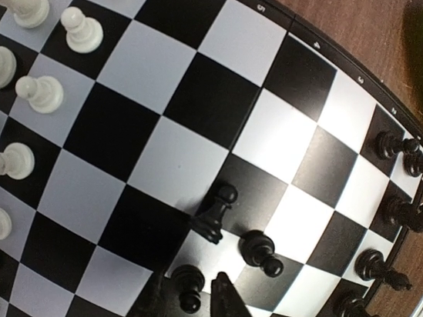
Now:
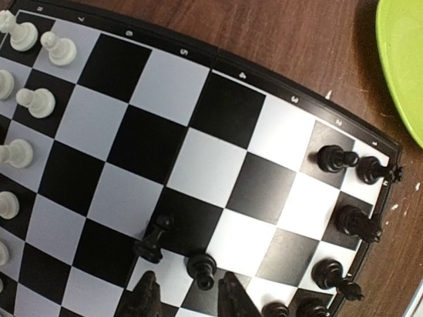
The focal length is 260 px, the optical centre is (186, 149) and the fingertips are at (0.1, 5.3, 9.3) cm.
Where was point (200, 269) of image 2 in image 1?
[263, 252]
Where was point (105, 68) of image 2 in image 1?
[171, 8]
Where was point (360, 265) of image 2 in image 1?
[394, 259]
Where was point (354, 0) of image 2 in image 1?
[403, 0]
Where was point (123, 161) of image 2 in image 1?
[184, 117]
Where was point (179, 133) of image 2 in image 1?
[251, 93]
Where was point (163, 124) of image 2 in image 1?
[235, 80]
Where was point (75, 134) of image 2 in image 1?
[125, 78]
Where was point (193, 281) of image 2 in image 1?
[247, 266]
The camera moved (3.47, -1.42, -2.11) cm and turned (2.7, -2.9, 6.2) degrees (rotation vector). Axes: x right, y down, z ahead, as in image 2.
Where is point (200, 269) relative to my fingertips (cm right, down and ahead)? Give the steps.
Same point in image 1: (263, 252)
Lens distortion: significant, but it mostly cancels in the depth
Corrected for the turn = (263, 252) rotated by (-2.7, 2.9, -6.2) degrees = (291, 258)
Parallax in x = 291 - 200 = 91 px
Pixels from centre = 291 - 186 = 105 px
Depth = (focal length * move right - pixels from centre * move ahead) / parallax = (260 * 3.47 - 105 * (-2.11)) / 91 = (902.2 - (-221.55)) / 91 = 1123.75 / 91 = 12.3 cm
Right of the camera ~ 0.7 cm
Down from the camera ~ 6.1 cm
From the fingertips = (right, down, depth) - fingertips = (0.7, 6.1, 12.3) - (0.1, 5.3, 9.3) = (0.6, 0.8, 3.0) cm
If I closed now, would that point be between the fingertips? no
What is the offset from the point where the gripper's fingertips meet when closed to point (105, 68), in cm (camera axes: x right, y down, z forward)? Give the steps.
Same point in image 1: (171, 8)
Lens distortion: significant, but it mostly cancels in the depth
Corrected for the turn = (171, 8) rotated by (-2.7, 2.9, -6.2) degrees = (170, 26)
Parallax in x = 170 - 105 = 65 px
Pixels from centre = 170 - 186 = -16 px
Depth = (focal length * move right - pixels from centre * move ahead) / parallax = (260 * 3.47 - (-16) * (-2.11)) / 65 = (902.2 - 33.76) / 65 = 868.44 / 65 = 13.4 cm
Right of the camera ~ -4.4 cm
Down from the camera ~ -4.4 cm
From the fingertips = (right, down, depth) - fingertips = (-4.4, -4.4, 13.4) - (0.1, 5.3, 9.3) = (-4.5, -9.7, 4.1) cm
If I closed now, would that point be between the fingertips? no
